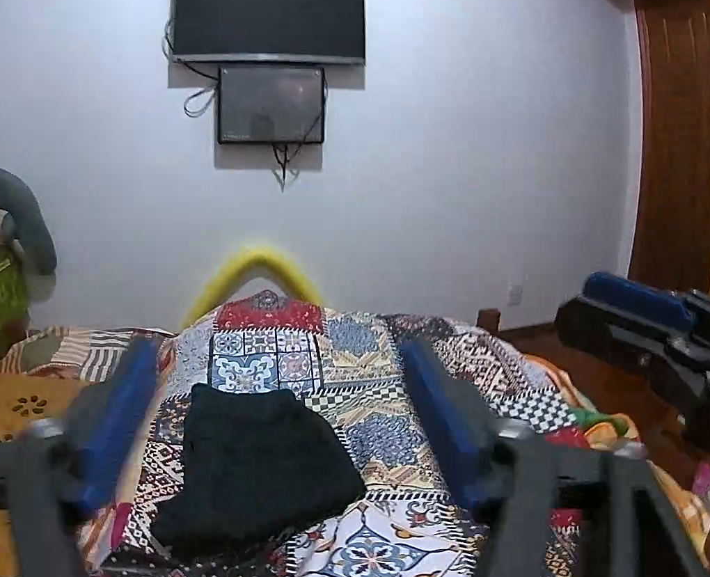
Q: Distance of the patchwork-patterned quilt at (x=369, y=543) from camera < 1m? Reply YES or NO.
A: YES
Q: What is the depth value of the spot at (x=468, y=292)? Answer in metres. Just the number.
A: 2.03
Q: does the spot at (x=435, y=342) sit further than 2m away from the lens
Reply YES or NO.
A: NO
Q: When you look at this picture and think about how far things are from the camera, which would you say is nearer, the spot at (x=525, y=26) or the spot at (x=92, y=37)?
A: spot at (x=92, y=37)
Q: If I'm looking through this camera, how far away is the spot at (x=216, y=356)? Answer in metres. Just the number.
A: 0.83
